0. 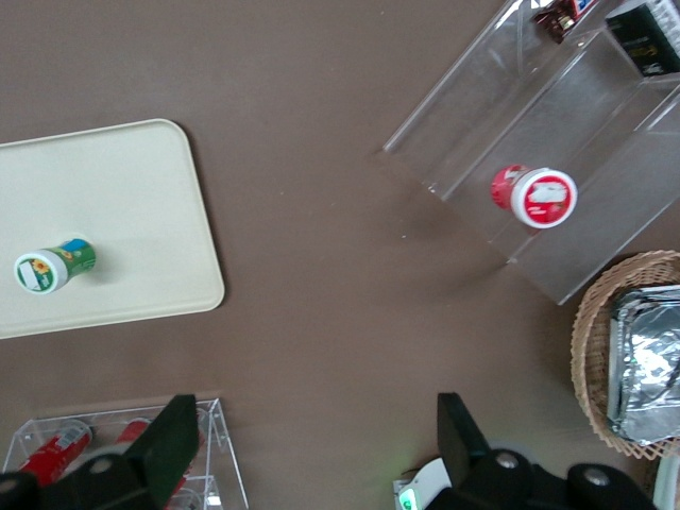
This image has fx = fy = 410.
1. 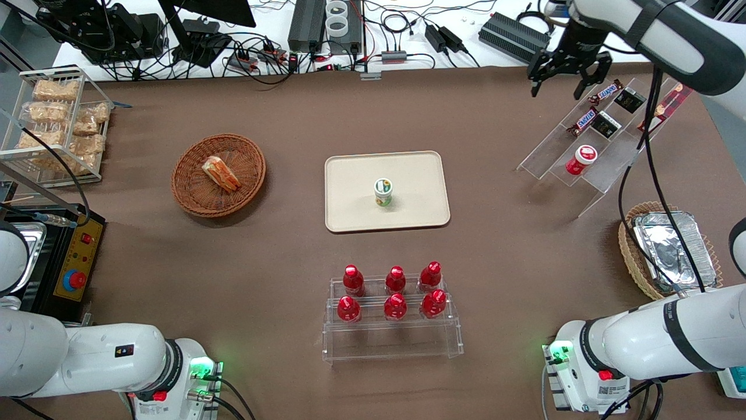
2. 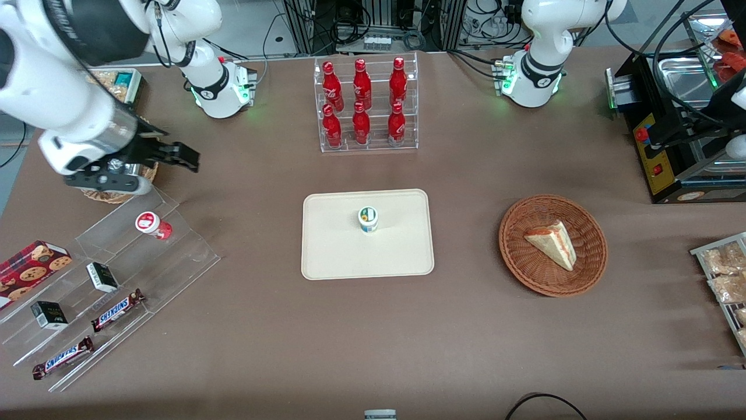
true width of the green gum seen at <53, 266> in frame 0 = 5.2 cm
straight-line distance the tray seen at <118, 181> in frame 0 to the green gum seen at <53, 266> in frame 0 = 13.3 cm
